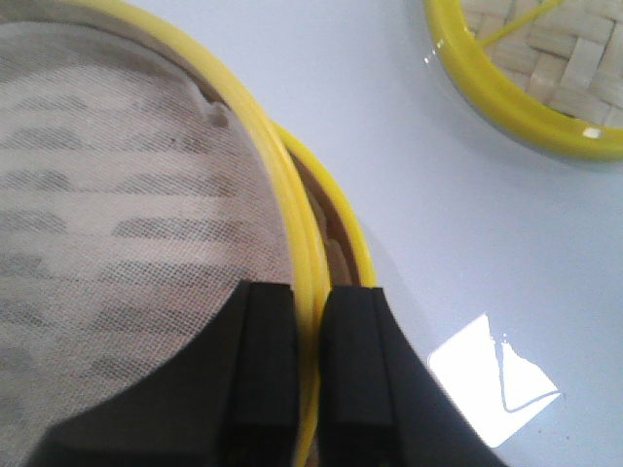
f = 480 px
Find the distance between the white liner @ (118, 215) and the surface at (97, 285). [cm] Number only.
2.3
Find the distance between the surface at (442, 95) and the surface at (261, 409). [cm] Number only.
24.7
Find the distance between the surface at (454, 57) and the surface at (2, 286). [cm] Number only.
24.2
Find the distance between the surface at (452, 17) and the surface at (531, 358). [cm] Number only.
19.2
